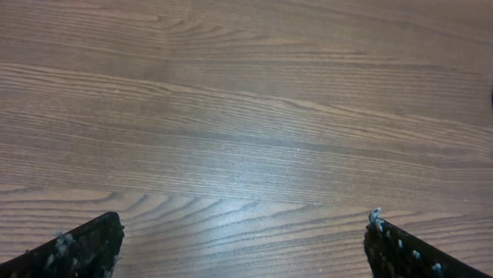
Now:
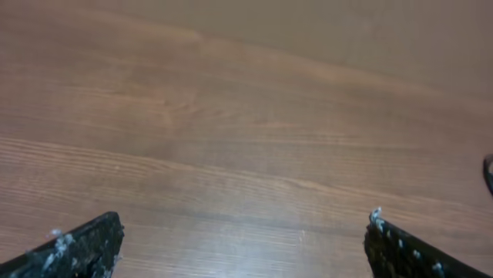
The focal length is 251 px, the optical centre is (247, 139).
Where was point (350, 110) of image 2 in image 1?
[361, 21]
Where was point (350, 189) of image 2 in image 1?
[348, 109]
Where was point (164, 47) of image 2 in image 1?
out of view
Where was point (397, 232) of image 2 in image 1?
on the gripper
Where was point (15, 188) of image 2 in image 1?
[25, 112]
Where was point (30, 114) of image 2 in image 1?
[18, 36]
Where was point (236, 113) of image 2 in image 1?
[234, 29]
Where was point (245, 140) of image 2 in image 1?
[244, 59]
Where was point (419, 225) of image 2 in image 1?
[412, 143]
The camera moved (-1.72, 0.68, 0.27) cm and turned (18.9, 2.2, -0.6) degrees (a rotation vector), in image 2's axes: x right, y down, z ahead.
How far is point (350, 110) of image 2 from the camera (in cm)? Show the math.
Match in image 1: (361, 21)
Lens distortion: small
With the camera's turn undone = (361, 21) rotated by (-18.9, -2.2, 0.6) degrees = (341, 113)
Shift in x = 341 − 350 = -9 px, too small to triangulate
Depth ≈ 54.0 cm
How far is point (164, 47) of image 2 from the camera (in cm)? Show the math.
Match in image 1: out of view, so can't triangulate
Depth ≈ 53.0 cm
